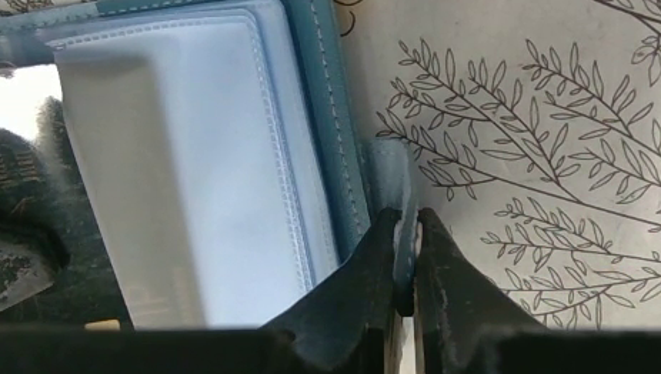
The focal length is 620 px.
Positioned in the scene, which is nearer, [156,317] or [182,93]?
[182,93]

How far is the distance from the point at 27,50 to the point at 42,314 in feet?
0.242

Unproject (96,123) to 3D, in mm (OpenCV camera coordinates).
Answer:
(-54, -15, 152)

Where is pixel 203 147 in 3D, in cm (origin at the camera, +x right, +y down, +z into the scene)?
(-2.9, -0.9, 14.9)

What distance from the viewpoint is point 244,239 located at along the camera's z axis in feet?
0.513

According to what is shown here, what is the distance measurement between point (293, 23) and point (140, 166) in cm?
5.2

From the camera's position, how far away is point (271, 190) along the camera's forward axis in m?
0.148

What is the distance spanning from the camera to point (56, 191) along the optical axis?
0.164 m

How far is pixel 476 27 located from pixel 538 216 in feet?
0.154

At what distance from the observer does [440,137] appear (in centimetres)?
14.1

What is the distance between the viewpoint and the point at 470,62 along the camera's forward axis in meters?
0.132

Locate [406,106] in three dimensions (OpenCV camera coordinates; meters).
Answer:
(0.018, -0.019, 0.140)

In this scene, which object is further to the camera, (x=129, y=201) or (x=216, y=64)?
(x=129, y=201)

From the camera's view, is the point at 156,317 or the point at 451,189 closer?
the point at 451,189

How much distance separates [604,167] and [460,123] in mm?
34

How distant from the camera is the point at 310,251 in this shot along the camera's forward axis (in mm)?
151

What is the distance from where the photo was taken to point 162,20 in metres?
0.138

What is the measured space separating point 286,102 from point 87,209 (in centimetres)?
6.3

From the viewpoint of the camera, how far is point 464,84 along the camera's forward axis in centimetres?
13.4

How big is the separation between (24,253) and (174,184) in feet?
0.133

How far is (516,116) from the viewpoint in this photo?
0.134m
